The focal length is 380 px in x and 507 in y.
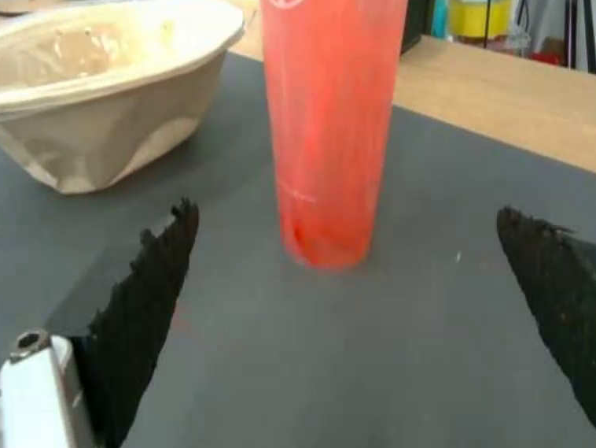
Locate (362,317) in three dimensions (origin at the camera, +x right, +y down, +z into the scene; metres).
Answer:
(0.032, 0.035, 0.189)

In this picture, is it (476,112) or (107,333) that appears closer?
(107,333)

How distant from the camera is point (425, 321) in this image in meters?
0.19

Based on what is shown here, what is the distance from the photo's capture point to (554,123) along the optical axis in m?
0.34

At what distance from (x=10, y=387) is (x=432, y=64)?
1.545 feet

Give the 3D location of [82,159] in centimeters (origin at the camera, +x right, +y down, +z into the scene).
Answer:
(-13.3, -3.0, 24.3)

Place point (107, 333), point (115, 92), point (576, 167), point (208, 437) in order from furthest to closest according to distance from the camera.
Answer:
point (576, 167) → point (115, 92) → point (208, 437) → point (107, 333)

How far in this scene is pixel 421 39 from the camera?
0.54m

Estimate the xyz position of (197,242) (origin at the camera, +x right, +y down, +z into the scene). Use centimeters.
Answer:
(-5.9, 0.8, 23.2)

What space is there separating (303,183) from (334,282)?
0.04 m

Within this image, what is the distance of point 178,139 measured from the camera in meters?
0.30

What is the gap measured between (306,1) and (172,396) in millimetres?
133

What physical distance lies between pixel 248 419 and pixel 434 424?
0.246ft

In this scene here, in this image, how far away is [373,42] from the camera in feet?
0.52

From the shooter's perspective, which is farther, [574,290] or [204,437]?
[204,437]

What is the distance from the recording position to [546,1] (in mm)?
2040

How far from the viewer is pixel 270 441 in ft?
0.49

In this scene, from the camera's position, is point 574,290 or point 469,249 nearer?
point 574,290

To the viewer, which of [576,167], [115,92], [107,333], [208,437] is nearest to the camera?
[107,333]

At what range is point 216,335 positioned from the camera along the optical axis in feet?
0.61

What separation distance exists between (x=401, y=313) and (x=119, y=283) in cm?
14.1

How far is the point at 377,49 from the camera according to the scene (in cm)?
16.1

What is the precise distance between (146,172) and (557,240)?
26.2 cm
